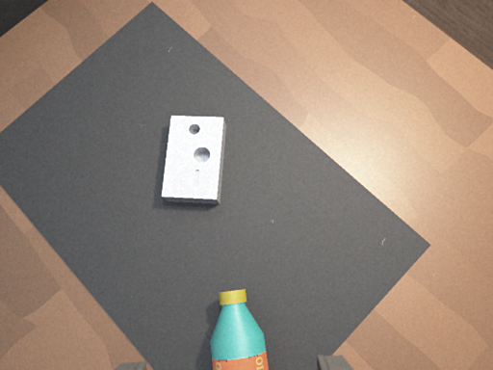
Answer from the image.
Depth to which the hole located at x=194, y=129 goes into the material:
2.0 cm
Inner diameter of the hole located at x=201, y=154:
2.1 cm
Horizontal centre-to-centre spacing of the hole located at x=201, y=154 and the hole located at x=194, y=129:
3.5 cm
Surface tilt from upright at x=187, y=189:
90 degrees
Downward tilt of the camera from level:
75 degrees
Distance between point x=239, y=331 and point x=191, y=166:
19.7 cm
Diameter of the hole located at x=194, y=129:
1.5 cm
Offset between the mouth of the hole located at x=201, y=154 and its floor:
2.1 cm
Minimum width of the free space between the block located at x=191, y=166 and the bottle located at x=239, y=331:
10.6 cm
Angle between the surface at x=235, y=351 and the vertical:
90 degrees
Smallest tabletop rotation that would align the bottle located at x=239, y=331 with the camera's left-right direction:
83 degrees
